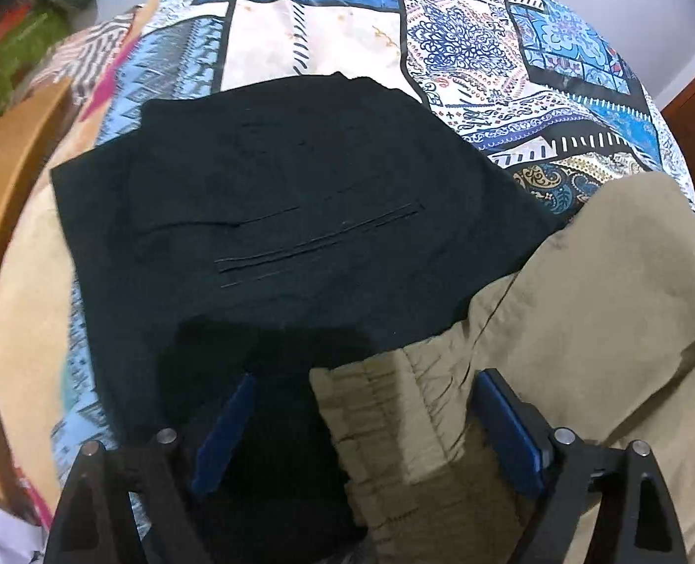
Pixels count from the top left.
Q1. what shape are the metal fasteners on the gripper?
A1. they're small and round.

Q2. Please compare the patterned bedspread at pixel (487, 63) and point (291, 531) and say which is nearer to the camera.
A2. point (291, 531)

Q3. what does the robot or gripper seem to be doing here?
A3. it seems to be handling or folding clothes.

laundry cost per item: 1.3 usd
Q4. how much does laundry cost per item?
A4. 1.3 usd

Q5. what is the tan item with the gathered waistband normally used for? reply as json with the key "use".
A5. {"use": "wearing as clothing"}

